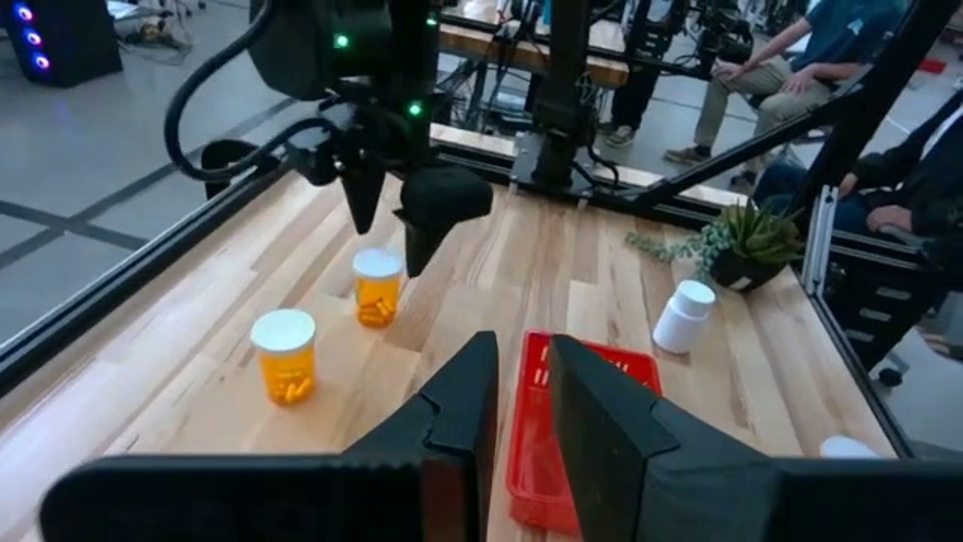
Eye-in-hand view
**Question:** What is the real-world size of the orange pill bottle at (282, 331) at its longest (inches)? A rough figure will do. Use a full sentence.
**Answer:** The true length of the orange pill bottle at (282, 331), not its pixel size, is 3 inches.

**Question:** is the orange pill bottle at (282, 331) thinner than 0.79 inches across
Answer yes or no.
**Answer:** No.

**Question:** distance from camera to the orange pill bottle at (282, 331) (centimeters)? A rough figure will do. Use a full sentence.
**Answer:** In camera coordinates, the orange pill bottle at (282, 331) has a depth of 36 centimeters.

